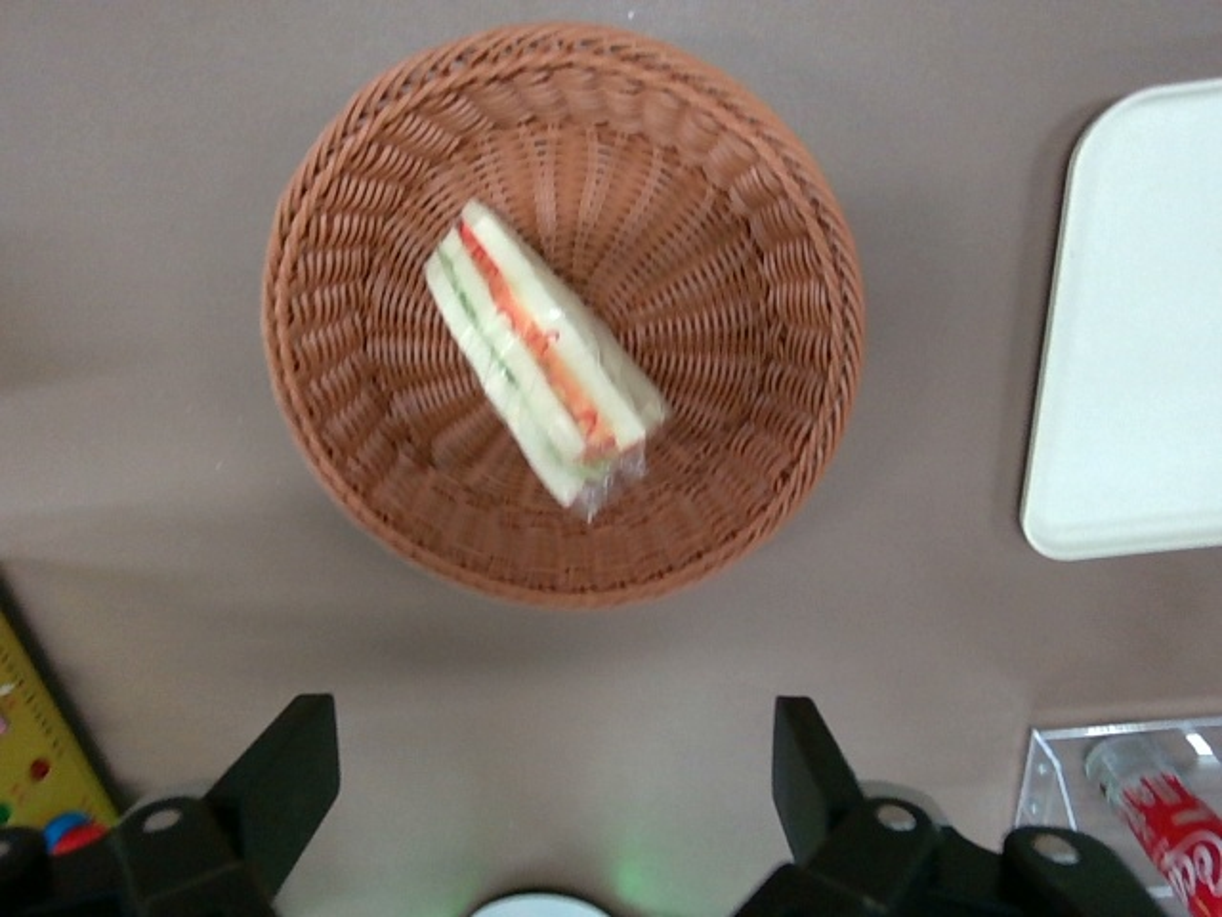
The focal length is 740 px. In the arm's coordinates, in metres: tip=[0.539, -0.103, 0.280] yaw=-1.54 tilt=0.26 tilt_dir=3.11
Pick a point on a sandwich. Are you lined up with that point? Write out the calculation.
Sandwich: at (545, 356)
Where the gripper would land: (589, 442)
Error right in the image ≈ -0.019 m
Error up in the image ≈ 0.029 m
Image right, in the arm's axes = (cos(yaw), sin(yaw)) = (cos(-1.54), sin(-1.54)) = (0.031, -1.000)
Image up, in the arm's axes = (-sin(yaw), cos(yaw)) = (1.000, 0.031)
Move = error right × image right + error up × image up = -0.019 × (0.031, -1.000) + 0.029 × (1.000, 0.031) = (0.028, 0.020) m
Target = tip + move = (0.539, -0.103) + (0.028, 0.020) = (0.567, -0.083) m
Distance to move = √(0.028² + 0.020²) = 0.034 m
Lined up (within 0.02 m)? 0.034 ≥ 0.02, so no
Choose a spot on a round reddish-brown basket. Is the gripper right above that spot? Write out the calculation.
Round reddish-brown basket: at (764, 209)
Where the gripper would land: (589, 442)
Error right in the image ≈ 0.083 m
Error up in the image ≈ 0.081 m
Image right, in the arm's axes = (cos(yaw), sin(yaw)) = (cos(-1.54), sin(-1.54)) = (0.031, -1.000)
Image up, in the arm's axes = (-sin(yaw), cos(yaw)) = (1.000, 0.031)
Move = error right × image right + error up × image up = 0.083 × (0.031, -1.000) + 0.081 × (1.000, 0.031) = (0.084, -0.080) m
Target = tip + move = (0.539, -0.103) + (0.084, -0.080) = (0.623, -0.183) m
Distance to move = √(0.084² + (-0.080)²) = 0.116 m
Lined up (within 0.02 m)? 0.116 ≥ 0.02, so no
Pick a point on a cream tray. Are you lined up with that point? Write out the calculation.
Cream tray: at (1135, 325)
Where the gripper would land: (589, 442)
Error right in the image ≈ 0.298 m
Error up in the image ≈ 0.015 m
Image right, in the arm's axes = (cos(yaw), sin(yaw)) = (cos(-1.54), sin(-1.54)) = (0.031, -1.000)
Image up, in the arm's axes = (-sin(yaw), cos(yaw)) = (1.000, 0.031)
Move = error right × image right + error up × image up = 0.298 × (0.031, -1.000) + 0.015 × (1.000, 0.031) = (0.024, -0.298) m
Target = tip + move = (0.539, -0.103) + (0.024, -0.298) = (0.563, -0.401) m
Distance to move = √(0.024² + (-0.298)²) = 0.299 m
Lined up (within 0.02 m)? 0.299 ≥ 0.02, so no
